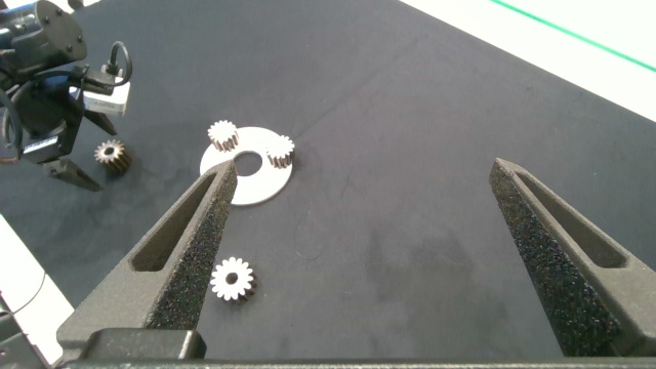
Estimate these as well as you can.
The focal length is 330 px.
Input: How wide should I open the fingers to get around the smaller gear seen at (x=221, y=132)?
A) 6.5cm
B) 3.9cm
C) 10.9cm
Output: B
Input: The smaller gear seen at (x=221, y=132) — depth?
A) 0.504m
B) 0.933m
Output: A
